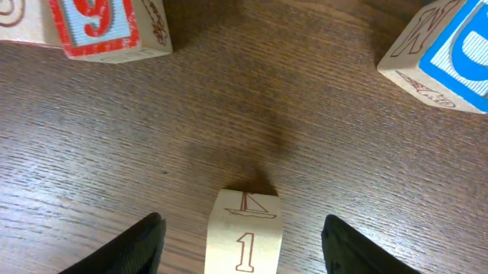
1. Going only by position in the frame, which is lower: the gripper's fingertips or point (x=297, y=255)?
point (x=297, y=255)
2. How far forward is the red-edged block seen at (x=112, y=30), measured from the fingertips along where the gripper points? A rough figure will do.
about 0.02 m
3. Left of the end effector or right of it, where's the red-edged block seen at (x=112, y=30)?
left
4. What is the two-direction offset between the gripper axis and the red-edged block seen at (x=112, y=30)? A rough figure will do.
left 0.05 m; up 0.07 m
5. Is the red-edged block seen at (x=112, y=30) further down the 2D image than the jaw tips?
no
